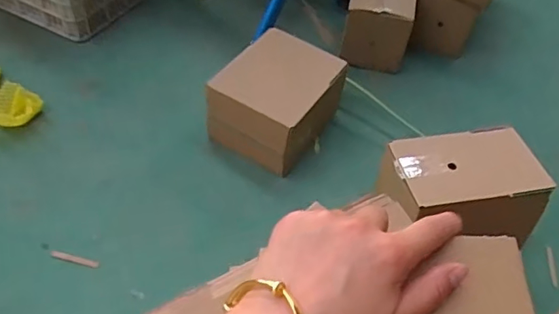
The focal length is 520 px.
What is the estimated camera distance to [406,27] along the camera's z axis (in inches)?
48.10

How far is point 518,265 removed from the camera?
306mm

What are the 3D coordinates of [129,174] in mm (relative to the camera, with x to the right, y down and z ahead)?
(-313, 36, 1080)

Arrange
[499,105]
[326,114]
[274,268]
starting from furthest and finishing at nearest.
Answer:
[499,105]
[326,114]
[274,268]

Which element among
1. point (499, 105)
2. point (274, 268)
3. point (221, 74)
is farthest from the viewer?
point (499, 105)

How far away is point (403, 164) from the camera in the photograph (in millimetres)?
881

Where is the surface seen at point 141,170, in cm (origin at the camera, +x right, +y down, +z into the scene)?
(-29.0, 2.8, 108.7)

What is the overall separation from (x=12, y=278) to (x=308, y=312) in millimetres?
824

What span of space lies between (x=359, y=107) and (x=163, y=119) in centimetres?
45.1

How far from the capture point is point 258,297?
10.57 inches

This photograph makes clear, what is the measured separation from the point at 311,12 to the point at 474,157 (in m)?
0.72

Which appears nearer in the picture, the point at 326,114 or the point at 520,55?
the point at 326,114

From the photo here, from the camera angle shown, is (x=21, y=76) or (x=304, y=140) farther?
(x=21, y=76)

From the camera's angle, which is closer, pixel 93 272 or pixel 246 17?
pixel 93 272

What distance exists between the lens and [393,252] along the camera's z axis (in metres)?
0.27

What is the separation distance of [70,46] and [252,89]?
59.0cm

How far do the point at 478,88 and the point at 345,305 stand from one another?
3.843ft

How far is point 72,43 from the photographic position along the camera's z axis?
1.33m

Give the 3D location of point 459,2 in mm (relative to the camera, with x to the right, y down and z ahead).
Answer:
(439, -377, 1256)

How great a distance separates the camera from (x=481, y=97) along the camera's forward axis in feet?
4.24

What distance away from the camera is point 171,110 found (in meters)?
1.20

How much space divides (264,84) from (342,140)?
267 millimetres

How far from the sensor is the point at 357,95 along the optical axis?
118.3cm
